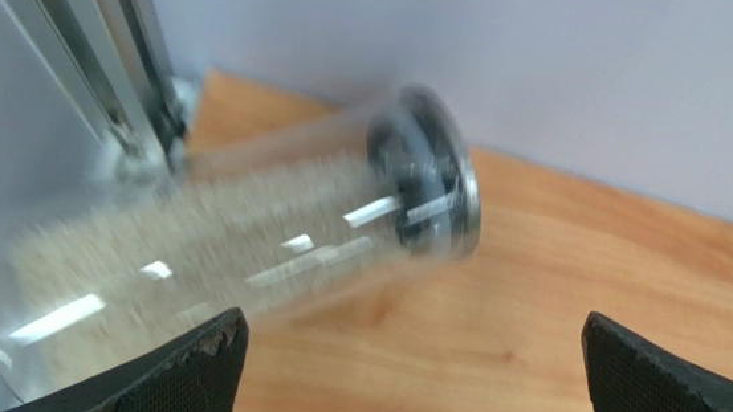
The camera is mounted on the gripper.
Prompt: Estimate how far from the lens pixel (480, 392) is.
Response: 23.7cm.

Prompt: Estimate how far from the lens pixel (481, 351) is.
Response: 24.2cm.

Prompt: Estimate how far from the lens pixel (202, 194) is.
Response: 22.1cm.

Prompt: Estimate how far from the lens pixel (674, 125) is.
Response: 22.0cm.

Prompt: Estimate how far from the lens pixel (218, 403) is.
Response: 12.7cm.

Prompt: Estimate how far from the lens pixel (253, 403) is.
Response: 22.2cm.

